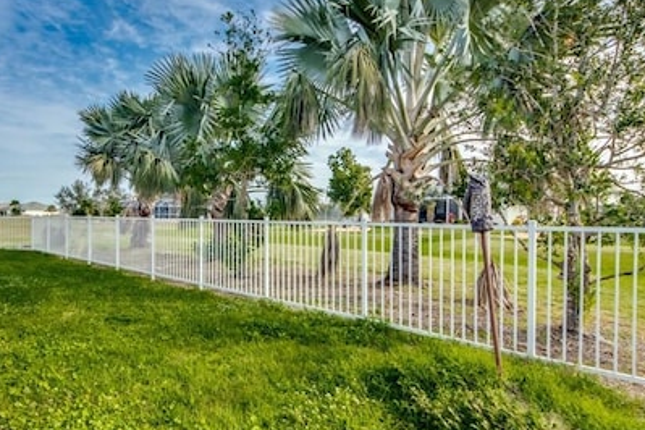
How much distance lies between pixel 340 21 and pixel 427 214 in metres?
4.32

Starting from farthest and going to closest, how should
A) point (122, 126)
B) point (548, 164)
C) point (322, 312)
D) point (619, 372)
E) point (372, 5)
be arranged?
point (122, 126) > point (372, 5) > point (322, 312) > point (548, 164) > point (619, 372)

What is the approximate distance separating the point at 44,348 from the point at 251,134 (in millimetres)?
5494

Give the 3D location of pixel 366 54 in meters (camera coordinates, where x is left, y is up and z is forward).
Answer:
(-0.60, 2.30, 6.42)

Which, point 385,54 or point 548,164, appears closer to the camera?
point 548,164

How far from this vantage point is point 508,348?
4.19 meters

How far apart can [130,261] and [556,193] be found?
335 inches

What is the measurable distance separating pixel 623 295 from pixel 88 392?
8.08 meters

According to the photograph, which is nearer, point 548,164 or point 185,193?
point 548,164

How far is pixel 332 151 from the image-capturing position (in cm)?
914

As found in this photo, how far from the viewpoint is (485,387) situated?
288cm

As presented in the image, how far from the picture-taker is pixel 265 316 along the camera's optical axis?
17.0ft

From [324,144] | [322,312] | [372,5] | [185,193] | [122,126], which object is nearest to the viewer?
[322,312]

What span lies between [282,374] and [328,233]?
8.61ft

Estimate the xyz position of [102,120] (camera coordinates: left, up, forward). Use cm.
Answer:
(775, 328, 1475)

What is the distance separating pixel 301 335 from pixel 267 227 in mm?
2100

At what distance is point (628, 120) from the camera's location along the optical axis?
171 inches

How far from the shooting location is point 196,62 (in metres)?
10.1

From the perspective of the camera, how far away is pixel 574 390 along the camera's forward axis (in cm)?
314

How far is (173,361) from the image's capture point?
3557 millimetres

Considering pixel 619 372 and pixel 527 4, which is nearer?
pixel 619 372

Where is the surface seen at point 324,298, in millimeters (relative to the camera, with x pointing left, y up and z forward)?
(-1, -1112, 5592)

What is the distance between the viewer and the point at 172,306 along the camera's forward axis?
5.72 metres
